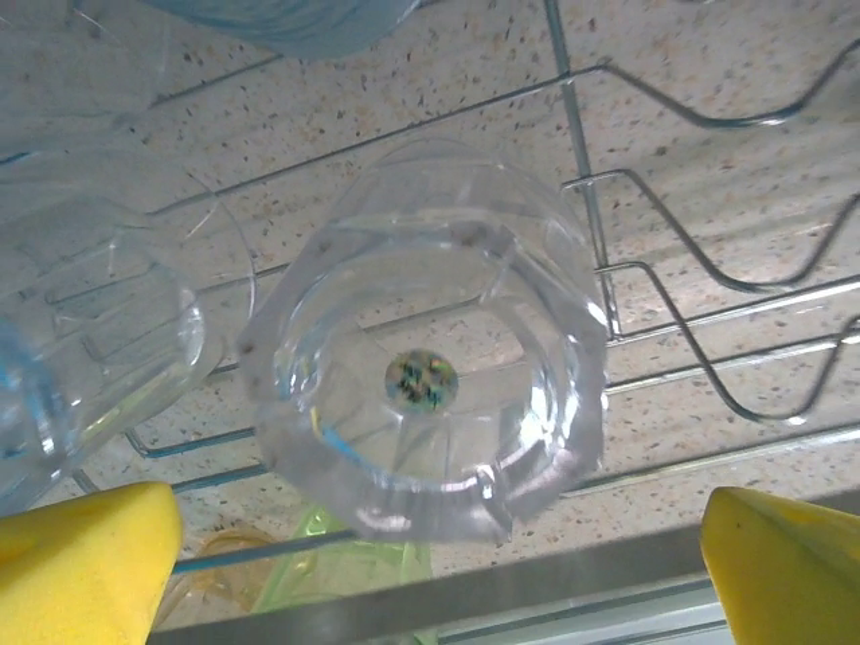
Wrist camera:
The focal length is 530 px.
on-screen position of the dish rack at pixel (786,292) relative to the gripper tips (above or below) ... above
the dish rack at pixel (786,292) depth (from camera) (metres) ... 0.20
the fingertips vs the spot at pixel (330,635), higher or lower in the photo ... higher
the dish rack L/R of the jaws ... right
